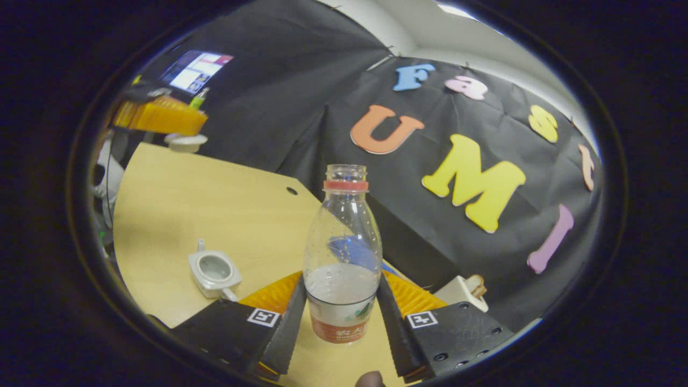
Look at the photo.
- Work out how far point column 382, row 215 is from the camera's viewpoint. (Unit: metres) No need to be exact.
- 0.70 metres.
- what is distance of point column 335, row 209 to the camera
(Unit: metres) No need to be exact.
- 0.11 metres.
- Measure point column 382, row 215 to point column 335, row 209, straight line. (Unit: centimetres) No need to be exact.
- 62 centimetres.
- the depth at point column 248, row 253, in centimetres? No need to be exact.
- 28 centimetres.
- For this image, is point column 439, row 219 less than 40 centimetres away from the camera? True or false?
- False.
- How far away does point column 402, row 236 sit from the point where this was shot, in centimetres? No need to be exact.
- 65 centimetres.
